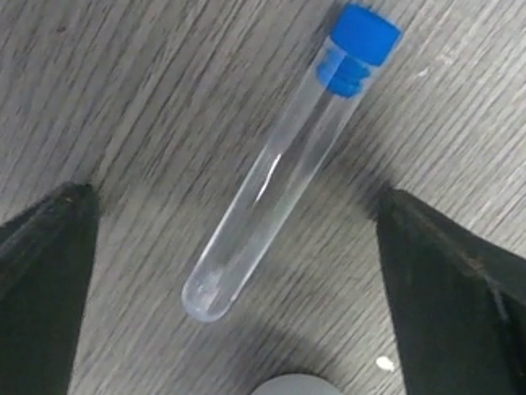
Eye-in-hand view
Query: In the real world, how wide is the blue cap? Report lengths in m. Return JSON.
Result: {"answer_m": 0.011}
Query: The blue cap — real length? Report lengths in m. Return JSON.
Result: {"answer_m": 0.018}
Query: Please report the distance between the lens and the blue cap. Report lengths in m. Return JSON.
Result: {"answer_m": 0.125}
